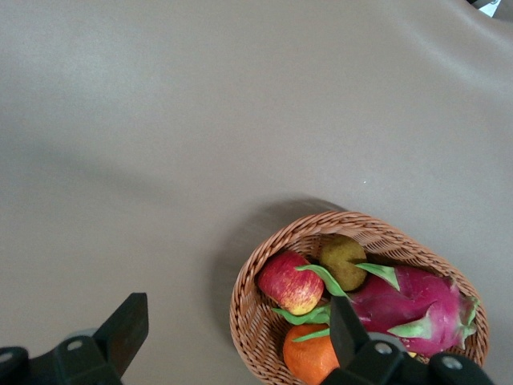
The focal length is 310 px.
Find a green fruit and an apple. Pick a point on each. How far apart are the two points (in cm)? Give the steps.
Green fruit: at (342, 253), depth ~ 36.2 cm
Apple: at (296, 290), depth ~ 33.1 cm
Offset across the image ~ 6.7 cm
Depth offset = 36.2 - 33.1 = 3.1 cm
Total distance = sqrt(offset across the image**2 + depth offset**2) = sqrt(6.7**2 + 3.1**2) = 7.4 cm
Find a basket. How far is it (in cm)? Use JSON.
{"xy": [259, 330], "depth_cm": 38.8}
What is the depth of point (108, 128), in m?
0.370
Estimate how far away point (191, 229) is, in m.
0.398
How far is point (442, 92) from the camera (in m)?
0.400
